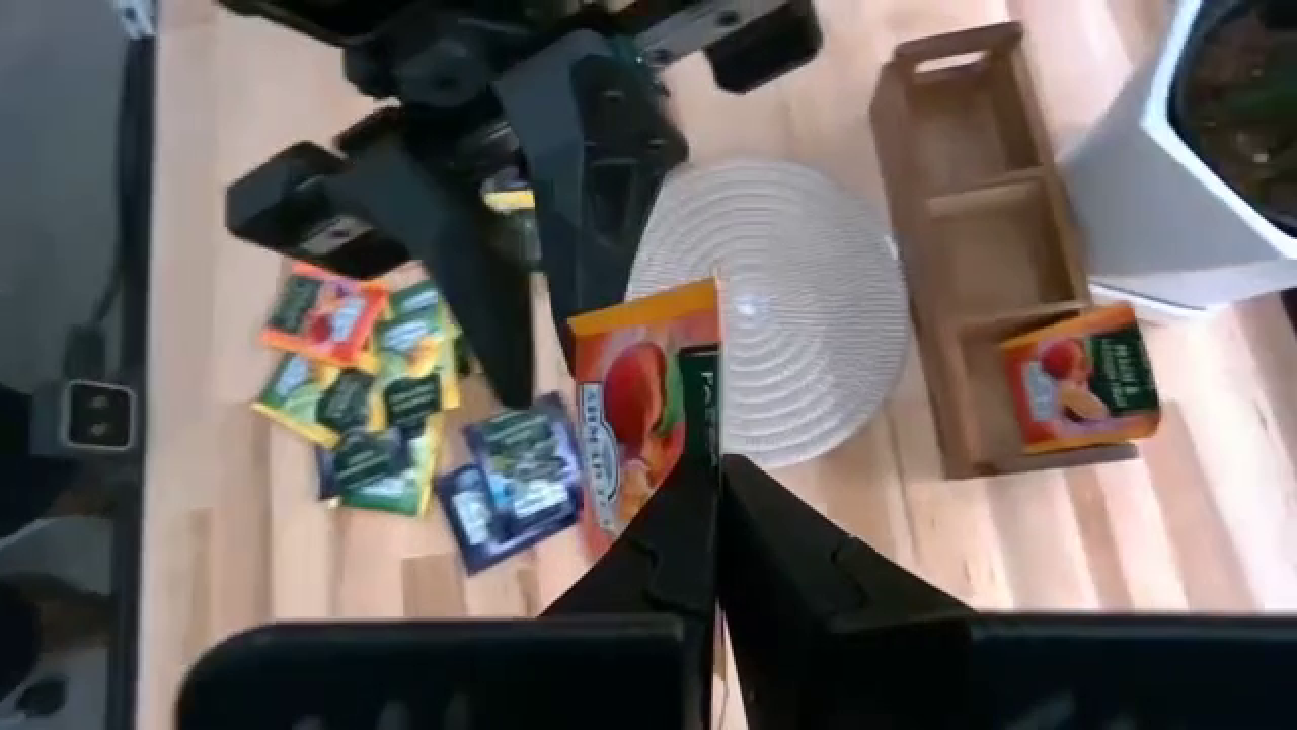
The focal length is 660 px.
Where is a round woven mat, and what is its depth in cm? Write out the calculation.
Location: (781, 305)
Edge pixels: (694, 165), (862, 424)
Size in the image = √((862 − 694)² + (424 − 165)²) = 309 px
Physical size ≈ 19.7 cm
Depth = focal length × physical size ÷ size in the image = 660 × 19.7 ÷ 309 = 42.1 cm
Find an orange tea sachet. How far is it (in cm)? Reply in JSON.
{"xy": [647, 406], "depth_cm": 11.8}
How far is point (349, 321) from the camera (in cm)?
43.9
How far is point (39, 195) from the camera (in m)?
0.497
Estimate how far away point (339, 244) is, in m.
0.221
